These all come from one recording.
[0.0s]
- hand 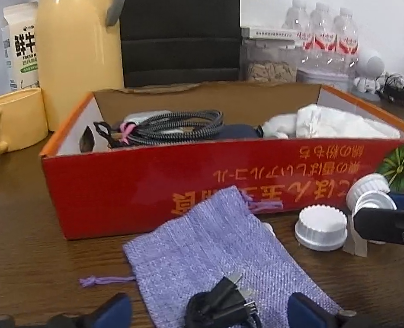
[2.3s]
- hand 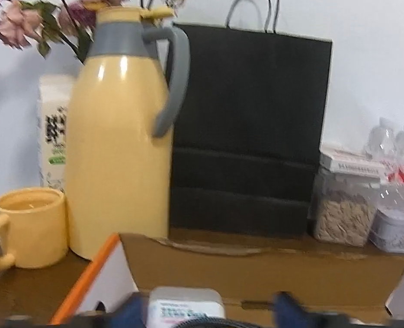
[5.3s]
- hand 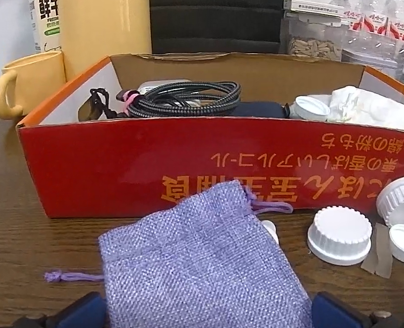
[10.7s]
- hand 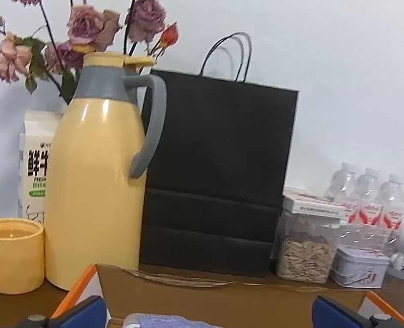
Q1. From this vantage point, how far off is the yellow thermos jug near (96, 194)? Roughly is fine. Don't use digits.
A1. fifteen inches

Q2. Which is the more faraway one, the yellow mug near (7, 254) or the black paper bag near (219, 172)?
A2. the black paper bag

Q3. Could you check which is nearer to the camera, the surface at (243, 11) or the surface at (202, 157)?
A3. the surface at (202, 157)

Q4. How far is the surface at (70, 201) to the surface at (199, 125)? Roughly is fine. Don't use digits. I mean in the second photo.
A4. nine inches

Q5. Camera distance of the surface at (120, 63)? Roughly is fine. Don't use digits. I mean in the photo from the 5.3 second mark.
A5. fifteen inches

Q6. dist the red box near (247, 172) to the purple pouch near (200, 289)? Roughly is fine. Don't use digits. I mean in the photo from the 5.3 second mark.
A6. three inches

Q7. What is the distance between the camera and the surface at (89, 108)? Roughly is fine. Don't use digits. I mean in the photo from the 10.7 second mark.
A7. fifteen inches

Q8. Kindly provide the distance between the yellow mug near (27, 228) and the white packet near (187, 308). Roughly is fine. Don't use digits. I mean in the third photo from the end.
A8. nine inches

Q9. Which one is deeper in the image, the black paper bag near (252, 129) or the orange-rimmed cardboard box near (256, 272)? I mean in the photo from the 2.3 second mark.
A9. the black paper bag

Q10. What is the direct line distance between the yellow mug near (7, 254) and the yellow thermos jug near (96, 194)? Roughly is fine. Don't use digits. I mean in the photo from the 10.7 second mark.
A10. five inches

